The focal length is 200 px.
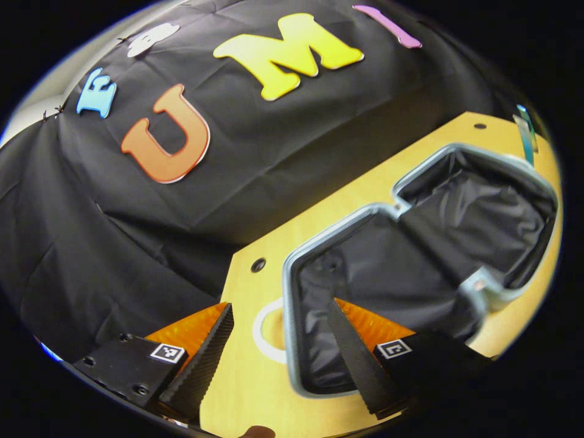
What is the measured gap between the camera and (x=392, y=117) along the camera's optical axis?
404 millimetres

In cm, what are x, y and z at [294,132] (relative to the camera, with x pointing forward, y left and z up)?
(42.9, -0.9, 24.1)

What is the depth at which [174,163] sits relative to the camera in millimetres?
444

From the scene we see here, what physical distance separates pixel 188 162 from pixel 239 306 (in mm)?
445

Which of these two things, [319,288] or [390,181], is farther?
[390,181]

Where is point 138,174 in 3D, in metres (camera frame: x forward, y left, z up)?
(0.442, 0.473, 0.159)

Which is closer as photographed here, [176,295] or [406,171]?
[406,171]

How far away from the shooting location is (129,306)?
0.375 m

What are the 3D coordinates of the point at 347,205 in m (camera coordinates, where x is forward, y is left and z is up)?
(0.459, -0.137, 0.037)

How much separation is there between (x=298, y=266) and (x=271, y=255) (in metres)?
0.182

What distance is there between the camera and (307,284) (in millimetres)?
303

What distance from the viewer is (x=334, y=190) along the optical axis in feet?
1.714

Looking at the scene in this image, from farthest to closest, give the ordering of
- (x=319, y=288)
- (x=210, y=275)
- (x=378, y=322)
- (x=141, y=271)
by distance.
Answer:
1. (x=210, y=275)
2. (x=141, y=271)
3. (x=319, y=288)
4. (x=378, y=322)

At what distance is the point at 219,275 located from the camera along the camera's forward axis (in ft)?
2.111

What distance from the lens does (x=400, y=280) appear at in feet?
0.700

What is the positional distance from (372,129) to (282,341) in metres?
0.576

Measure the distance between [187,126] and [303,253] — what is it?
18.20 inches

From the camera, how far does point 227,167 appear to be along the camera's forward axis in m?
0.468

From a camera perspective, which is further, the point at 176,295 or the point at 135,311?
the point at 176,295

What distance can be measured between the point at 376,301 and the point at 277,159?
41.3 centimetres

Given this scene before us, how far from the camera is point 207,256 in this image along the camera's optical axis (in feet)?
2.023

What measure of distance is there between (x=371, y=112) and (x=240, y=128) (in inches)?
13.44

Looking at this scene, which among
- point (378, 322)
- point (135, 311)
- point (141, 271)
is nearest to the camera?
point (378, 322)
